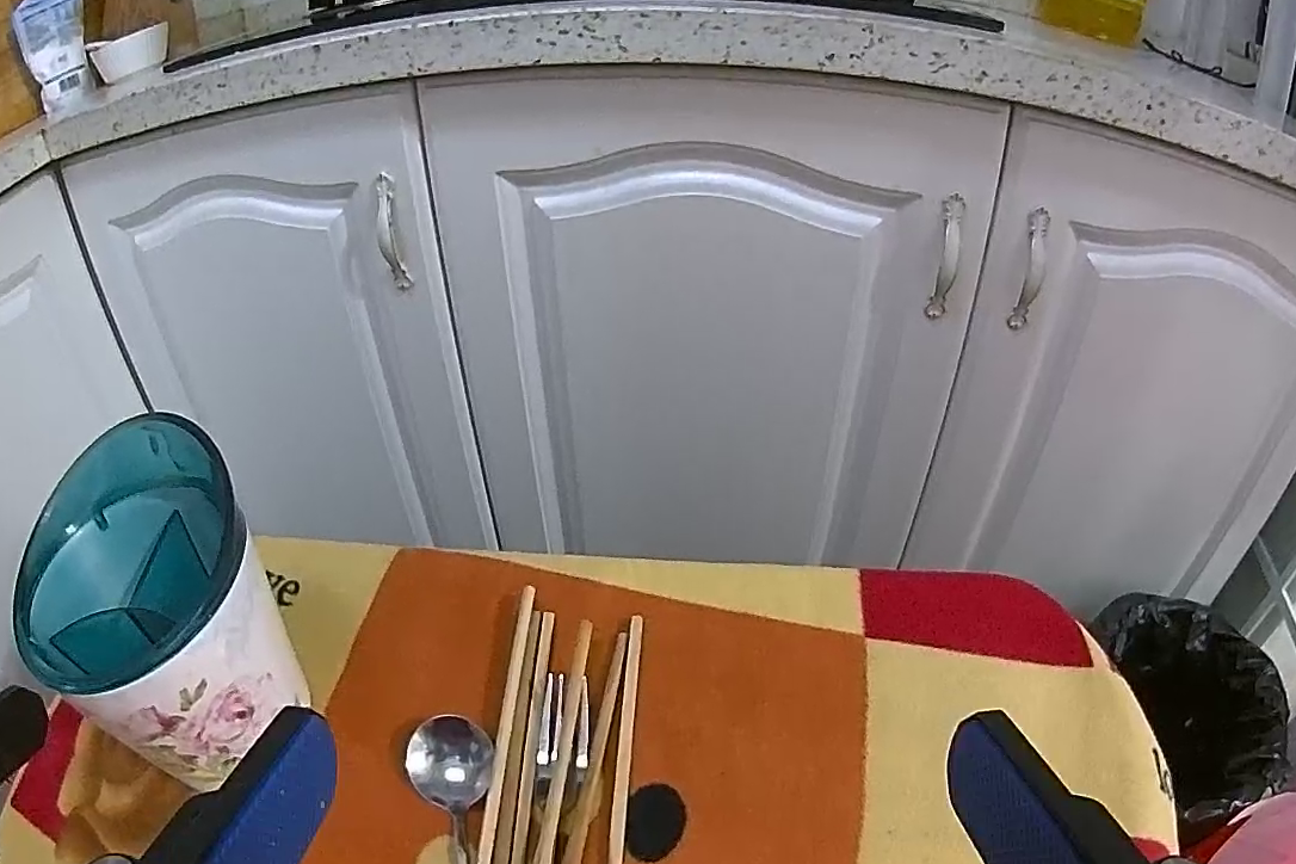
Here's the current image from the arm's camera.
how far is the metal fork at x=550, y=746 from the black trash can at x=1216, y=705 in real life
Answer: Approx. 73.8 cm.
